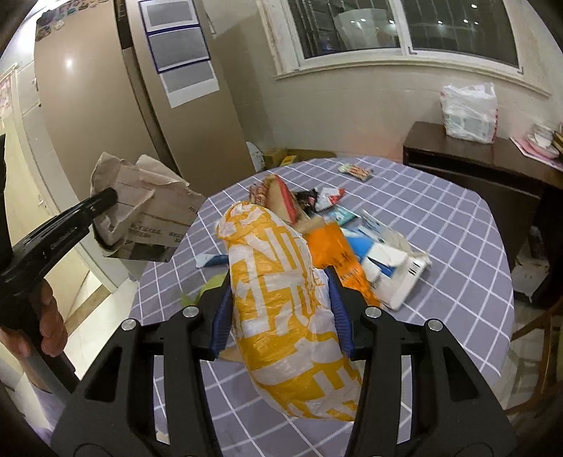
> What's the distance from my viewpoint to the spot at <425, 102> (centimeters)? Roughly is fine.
About 76 cm.
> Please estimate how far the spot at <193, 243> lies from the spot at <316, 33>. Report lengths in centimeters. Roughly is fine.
About 139 cm.
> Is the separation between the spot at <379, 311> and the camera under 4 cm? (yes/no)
No.
